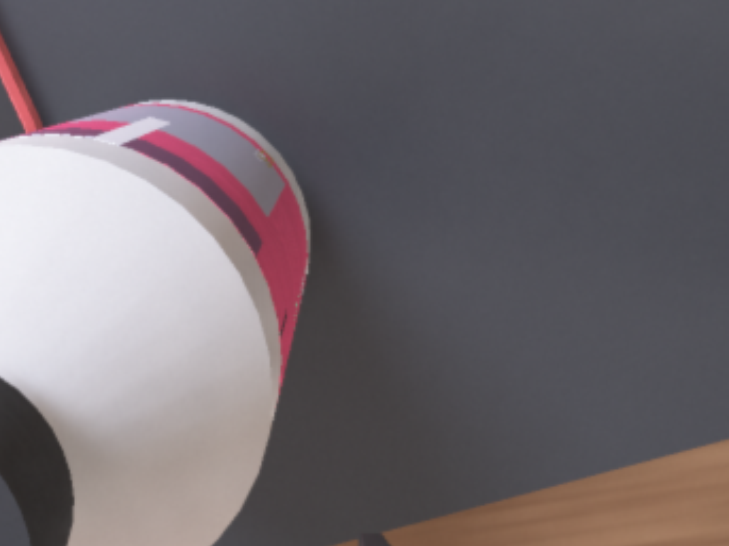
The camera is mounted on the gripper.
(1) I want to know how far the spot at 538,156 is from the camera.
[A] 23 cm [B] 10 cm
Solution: [A]
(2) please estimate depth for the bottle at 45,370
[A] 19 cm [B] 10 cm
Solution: [B]
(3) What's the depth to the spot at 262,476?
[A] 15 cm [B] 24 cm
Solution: [B]
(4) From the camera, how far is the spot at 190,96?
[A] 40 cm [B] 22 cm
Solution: [B]
